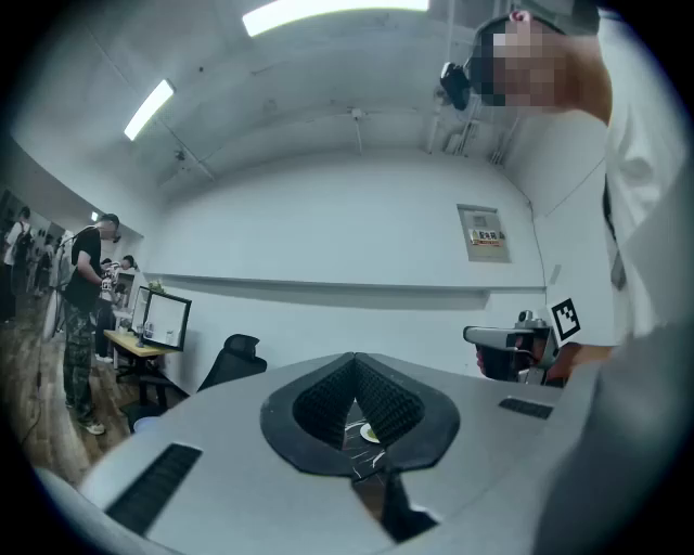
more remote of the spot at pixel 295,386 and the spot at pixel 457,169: the spot at pixel 457,169
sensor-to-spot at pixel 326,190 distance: 1.5 meters
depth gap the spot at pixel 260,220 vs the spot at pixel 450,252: 0.4 meters
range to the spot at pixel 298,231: 1.4 meters
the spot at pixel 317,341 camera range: 1.2 meters
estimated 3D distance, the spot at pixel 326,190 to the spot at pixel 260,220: 0.7 meters
